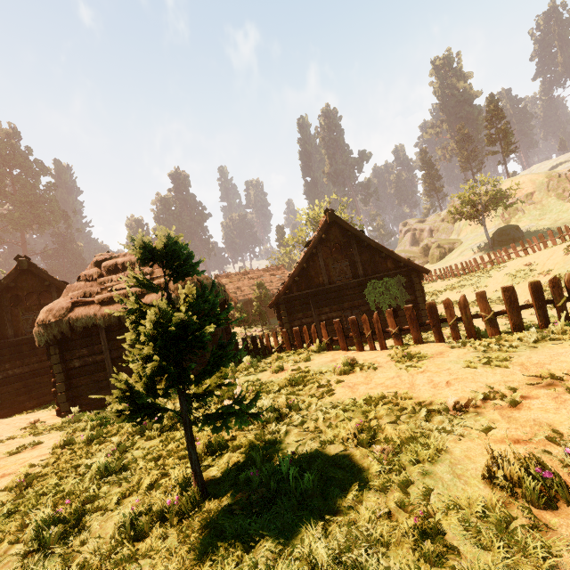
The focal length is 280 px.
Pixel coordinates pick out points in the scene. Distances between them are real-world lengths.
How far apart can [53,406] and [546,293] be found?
26654 millimetres

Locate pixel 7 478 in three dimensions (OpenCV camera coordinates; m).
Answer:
(-5.47, 3.82, 5.62)

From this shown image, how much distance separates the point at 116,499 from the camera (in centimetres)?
402

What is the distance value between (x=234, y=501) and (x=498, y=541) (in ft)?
8.97

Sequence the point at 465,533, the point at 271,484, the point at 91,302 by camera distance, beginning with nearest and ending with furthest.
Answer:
the point at 465,533, the point at 271,484, the point at 91,302

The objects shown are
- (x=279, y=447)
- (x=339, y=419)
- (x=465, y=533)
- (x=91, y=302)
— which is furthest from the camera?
(x=91, y=302)

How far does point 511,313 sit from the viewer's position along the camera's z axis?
25.1 feet

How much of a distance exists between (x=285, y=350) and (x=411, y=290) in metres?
8.53

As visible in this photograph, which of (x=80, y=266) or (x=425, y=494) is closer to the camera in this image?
(x=425, y=494)

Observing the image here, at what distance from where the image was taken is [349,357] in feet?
25.1

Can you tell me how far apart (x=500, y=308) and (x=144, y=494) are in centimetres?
2017

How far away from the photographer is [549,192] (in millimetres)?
45719

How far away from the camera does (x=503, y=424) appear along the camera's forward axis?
3.92 metres

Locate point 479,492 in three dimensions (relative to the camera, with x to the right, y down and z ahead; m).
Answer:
(1.98, 2.12, 2.90)

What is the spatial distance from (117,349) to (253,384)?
679 centimetres

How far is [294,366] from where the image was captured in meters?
9.20

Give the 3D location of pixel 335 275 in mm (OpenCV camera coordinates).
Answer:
(2991, -556, 16938)

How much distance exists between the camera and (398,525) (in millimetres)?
2602

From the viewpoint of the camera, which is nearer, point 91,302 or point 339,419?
point 339,419

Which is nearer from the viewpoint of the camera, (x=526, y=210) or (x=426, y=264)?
(x=526, y=210)

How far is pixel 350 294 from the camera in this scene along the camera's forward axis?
16.5 metres

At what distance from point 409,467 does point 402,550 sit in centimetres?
116

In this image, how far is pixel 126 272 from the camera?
40.1 feet
